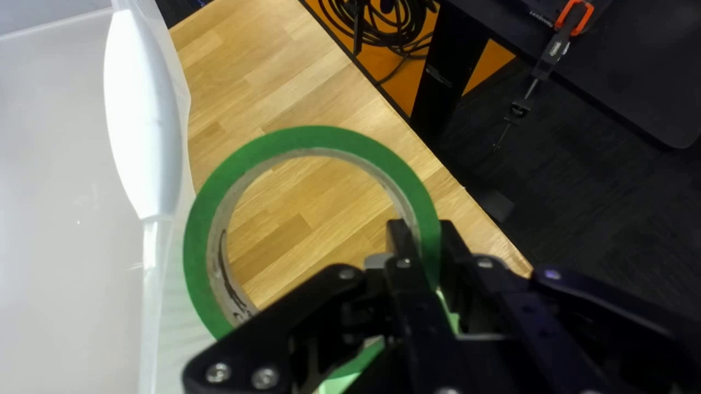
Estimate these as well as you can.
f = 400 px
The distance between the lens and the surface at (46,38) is 23.2cm.
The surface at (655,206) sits 124.3cm from the camera.
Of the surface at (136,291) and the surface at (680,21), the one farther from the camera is the surface at (680,21).
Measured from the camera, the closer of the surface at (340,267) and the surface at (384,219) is the surface at (340,267).
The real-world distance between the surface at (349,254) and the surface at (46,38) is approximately 29.5cm.
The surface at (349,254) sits 41.7cm from the camera.
